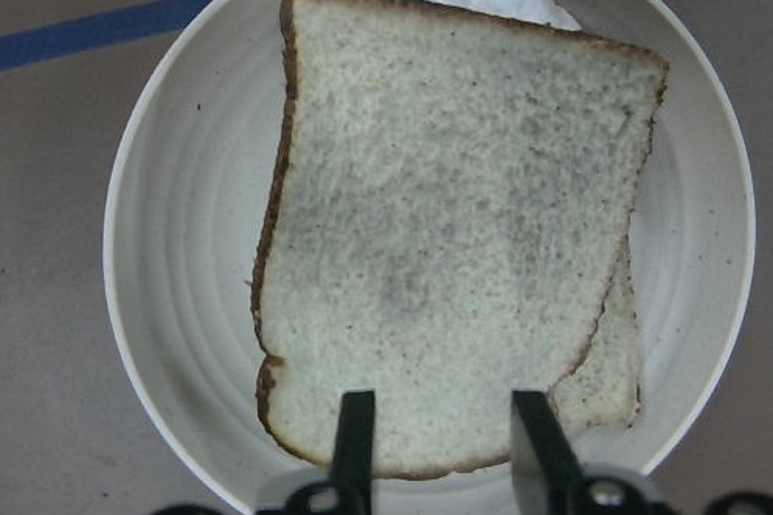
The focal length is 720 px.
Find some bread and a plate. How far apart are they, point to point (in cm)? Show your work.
Bread: pixel (464, 148), depth ≈ 19.2 cm
Plate: pixel (191, 176), depth ≈ 21.9 cm
Difference in the image plane ≈ 8.0 cm
Depth difference = 21.9 − 19.2 = 2.7 cm
Straight-line distance = √(difference in the image plane² + depth difference²) = √(8.0² + 2.7²) = 8.4 cm
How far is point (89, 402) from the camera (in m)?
0.234
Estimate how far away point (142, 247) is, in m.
0.211
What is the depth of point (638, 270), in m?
0.251
